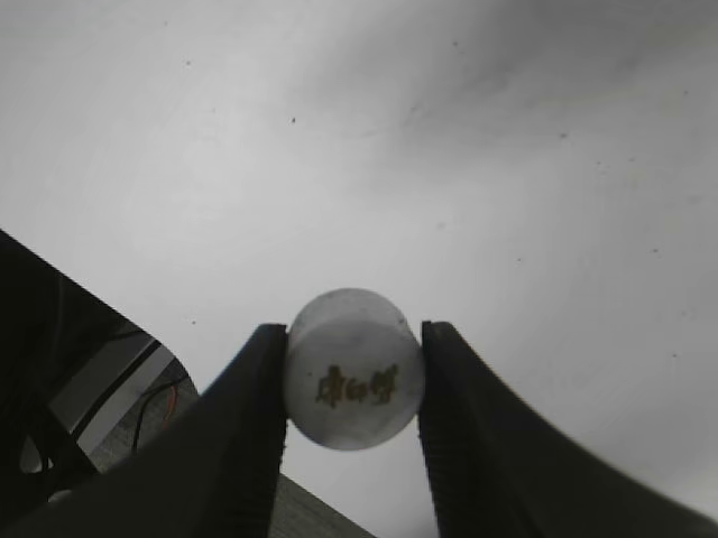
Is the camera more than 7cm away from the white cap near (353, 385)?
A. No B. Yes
B

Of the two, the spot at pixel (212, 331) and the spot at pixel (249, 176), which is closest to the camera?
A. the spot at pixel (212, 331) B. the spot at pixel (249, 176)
B

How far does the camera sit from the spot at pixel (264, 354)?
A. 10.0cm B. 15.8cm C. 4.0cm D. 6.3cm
A

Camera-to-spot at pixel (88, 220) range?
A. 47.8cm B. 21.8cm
B

